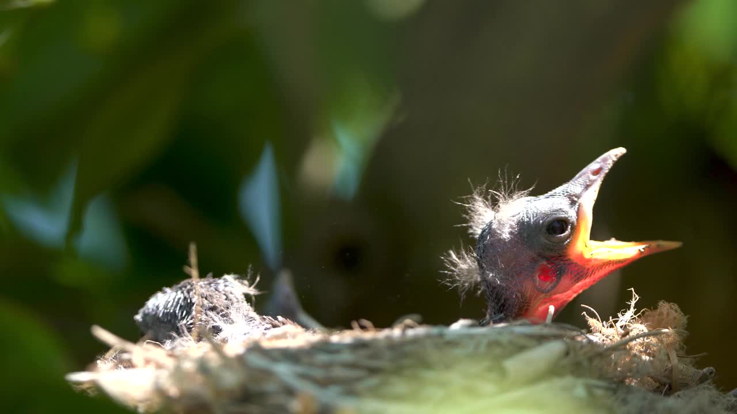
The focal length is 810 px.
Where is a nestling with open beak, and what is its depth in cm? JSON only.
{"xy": [541, 248], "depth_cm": 16.3}
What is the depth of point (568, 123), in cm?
19.6
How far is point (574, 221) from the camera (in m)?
0.161
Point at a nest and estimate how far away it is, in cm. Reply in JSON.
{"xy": [413, 370], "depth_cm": 11.4}
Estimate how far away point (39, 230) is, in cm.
14.5
